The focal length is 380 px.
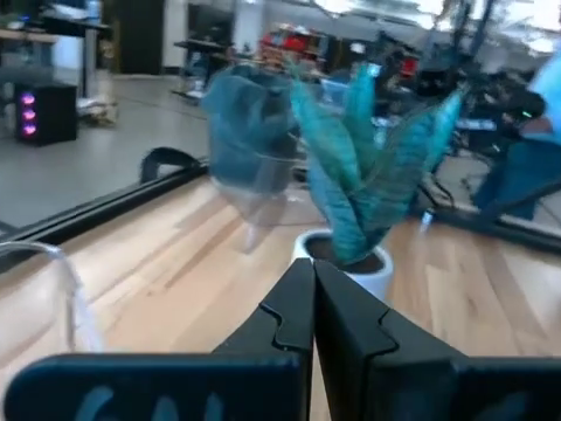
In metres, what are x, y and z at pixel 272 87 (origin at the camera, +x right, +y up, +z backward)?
(-0.013, 0.209, -0.645)

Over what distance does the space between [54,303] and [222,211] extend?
276mm

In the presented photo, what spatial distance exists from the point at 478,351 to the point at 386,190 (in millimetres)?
205

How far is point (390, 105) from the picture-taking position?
55.9cm

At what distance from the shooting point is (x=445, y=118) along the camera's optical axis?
1.078 feet

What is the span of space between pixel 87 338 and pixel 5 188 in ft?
8.69

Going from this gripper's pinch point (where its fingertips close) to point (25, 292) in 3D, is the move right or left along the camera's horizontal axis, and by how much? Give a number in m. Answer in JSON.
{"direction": "left", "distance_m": 0.239}

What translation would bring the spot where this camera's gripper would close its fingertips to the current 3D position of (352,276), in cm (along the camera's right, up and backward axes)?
(5.3, -3.9, -23.0)

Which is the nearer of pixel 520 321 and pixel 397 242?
pixel 520 321

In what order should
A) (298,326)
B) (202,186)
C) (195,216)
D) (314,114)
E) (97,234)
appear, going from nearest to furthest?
1. (298,326)
2. (314,114)
3. (97,234)
4. (195,216)
5. (202,186)

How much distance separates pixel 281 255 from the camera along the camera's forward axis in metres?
0.47

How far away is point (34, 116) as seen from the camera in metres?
3.16

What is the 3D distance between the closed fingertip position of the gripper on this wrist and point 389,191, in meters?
0.22

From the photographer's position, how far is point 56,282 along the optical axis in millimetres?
357

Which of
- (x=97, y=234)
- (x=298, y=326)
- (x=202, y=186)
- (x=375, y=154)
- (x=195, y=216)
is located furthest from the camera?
(x=202, y=186)

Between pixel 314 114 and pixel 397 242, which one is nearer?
pixel 314 114

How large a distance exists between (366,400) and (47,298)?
0.35m

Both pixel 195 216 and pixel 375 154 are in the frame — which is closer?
pixel 375 154

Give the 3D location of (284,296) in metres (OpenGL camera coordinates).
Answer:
(0.001, -0.018, -0.079)

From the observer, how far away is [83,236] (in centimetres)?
43.9

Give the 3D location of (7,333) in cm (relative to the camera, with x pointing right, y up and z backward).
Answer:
(-21.2, -9.6, -29.2)

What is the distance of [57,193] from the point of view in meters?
2.48

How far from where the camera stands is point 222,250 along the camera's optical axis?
18.12 inches

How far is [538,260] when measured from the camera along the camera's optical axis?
2.117ft

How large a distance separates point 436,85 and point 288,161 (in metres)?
0.26

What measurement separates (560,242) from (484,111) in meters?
0.39

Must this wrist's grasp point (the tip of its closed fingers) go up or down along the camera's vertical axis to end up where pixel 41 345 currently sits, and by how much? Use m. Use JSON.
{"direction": "down", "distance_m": 0.083}
